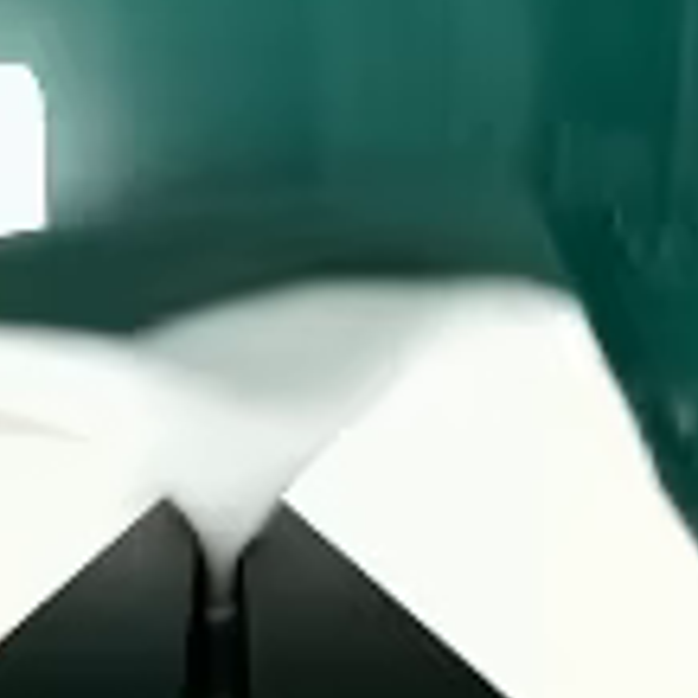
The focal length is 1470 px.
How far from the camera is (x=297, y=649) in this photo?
12.6 cm

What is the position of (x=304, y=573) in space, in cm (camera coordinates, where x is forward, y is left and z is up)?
(14.2, 0.4, -2.1)

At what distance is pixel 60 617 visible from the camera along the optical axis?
0.418ft

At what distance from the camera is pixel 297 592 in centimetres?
13.7

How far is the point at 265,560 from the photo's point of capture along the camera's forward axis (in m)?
0.145

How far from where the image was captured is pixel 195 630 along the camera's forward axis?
128 mm

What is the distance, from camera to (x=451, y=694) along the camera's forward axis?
0.118 meters

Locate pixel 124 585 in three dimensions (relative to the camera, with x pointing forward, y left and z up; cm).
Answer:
(13.4, 2.1, -2.2)

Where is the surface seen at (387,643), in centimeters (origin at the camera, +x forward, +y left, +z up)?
(12.6, -0.3, -2.5)

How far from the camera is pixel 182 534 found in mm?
150

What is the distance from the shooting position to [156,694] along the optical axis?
0.114m

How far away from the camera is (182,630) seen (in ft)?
0.412
